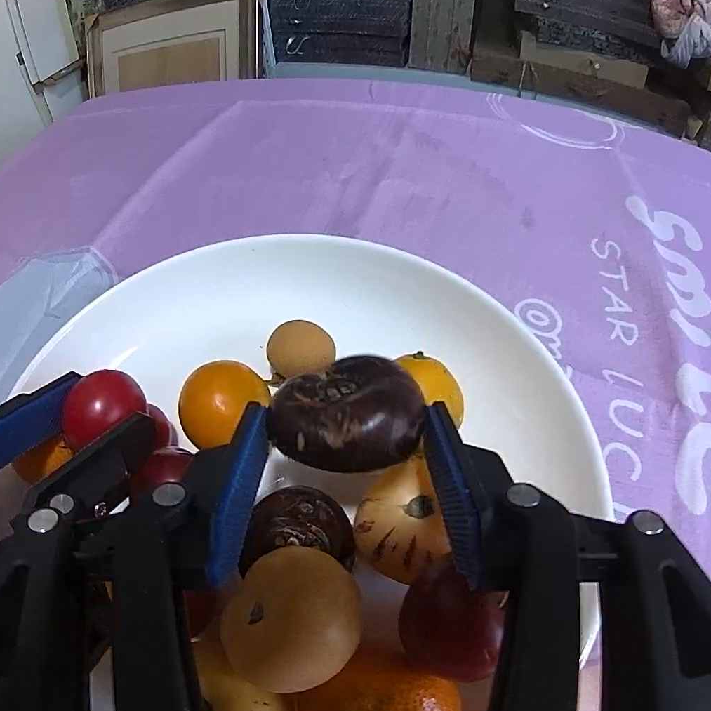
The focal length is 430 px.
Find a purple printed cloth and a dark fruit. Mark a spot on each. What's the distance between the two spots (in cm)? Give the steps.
Purple printed cloth: at (641, 255), depth: about 24.2 cm
Dark fruit: at (356, 416), depth: about 10.6 cm
Offset across the image: about 20.9 cm
Depth offset = 24.2 - 10.6 = 13.6 cm
Distance = sqrt(offset across the image^2 + depth offset^2) = sqrt(20.9^2 + 13.6^2) = 24.9 cm
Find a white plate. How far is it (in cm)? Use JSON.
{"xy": [212, 302], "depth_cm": 20.9}
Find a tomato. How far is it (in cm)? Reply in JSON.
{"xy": [103, 397], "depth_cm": 12.8}
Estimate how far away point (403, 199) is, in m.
0.289
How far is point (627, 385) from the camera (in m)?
0.185
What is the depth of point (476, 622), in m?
0.077
